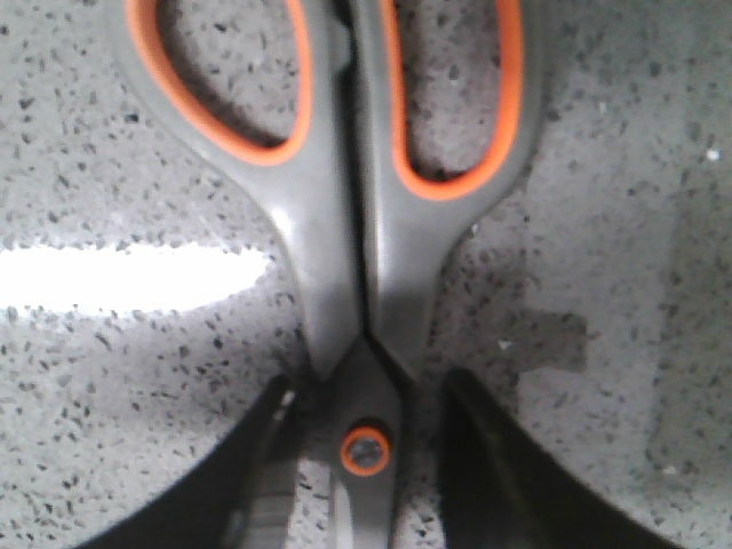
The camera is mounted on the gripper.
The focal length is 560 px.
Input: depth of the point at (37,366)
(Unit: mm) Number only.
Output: 122
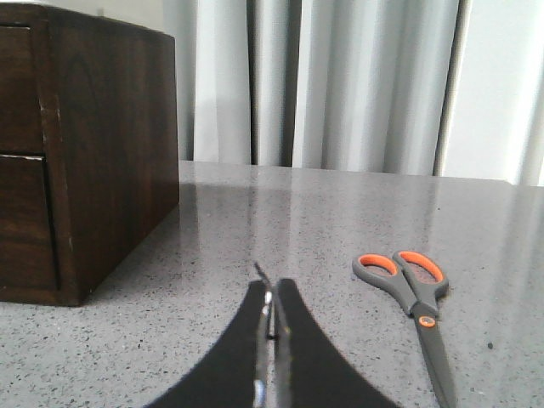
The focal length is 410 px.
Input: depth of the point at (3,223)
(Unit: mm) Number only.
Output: 289
